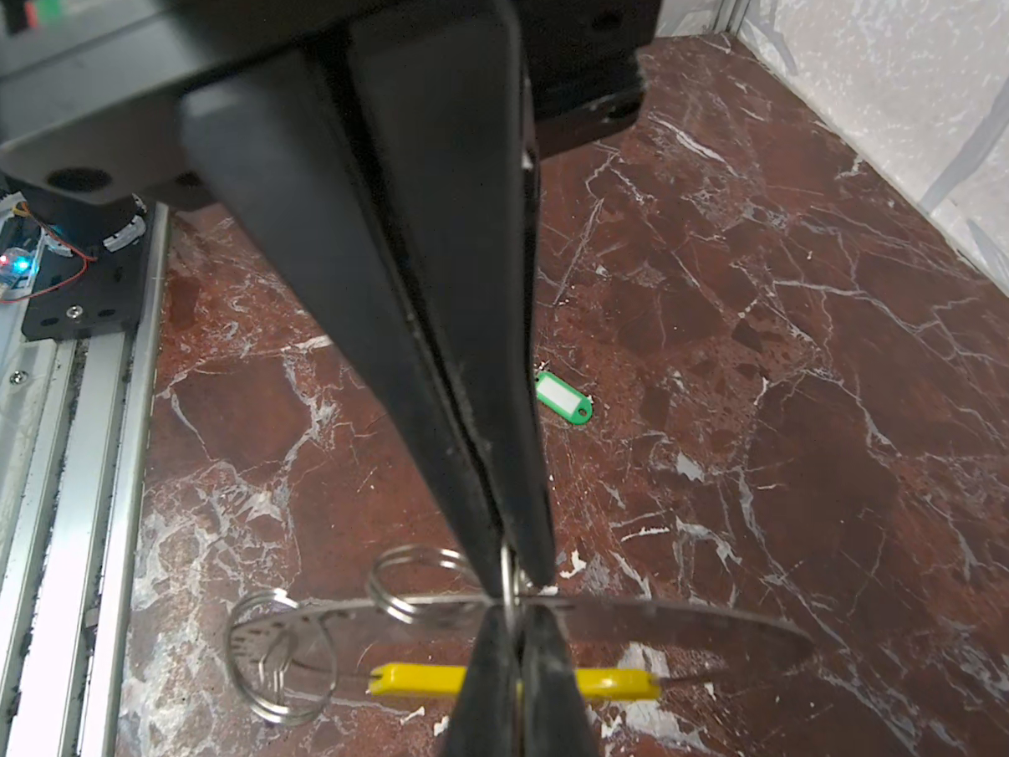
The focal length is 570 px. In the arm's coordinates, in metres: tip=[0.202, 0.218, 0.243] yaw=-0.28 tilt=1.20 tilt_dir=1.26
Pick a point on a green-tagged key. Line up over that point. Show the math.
Green-tagged key: pixel (557, 391)
Spot straight below the gripper: (504, 629)
Offset right in the image ~ 0.057 m
Offset up in the image ~ 0.200 m
Image right, in the arm's axes = (cos(yaw), sin(yaw)) = (cos(-0.28), sin(-0.28)) = (0.961, -0.276)
Image up, in the arm's axes = (-sin(yaw), cos(yaw)) = (0.276, 0.961)
Move = offset right * image right + offset up * image up = 0.057 * (0.961, -0.276) + 0.200 * (0.276, 0.961) = (0.110, 0.176) m
New position = tip + move = (0.202, 0.218) + (0.110, 0.176) = (0.312, 0.394) m
Length of the move = sqrt(0.110**2 + 0.176**2) = 0.208 m
Lined up to begin with (within 0.02 m)? 0.208 >= 0.02, so no
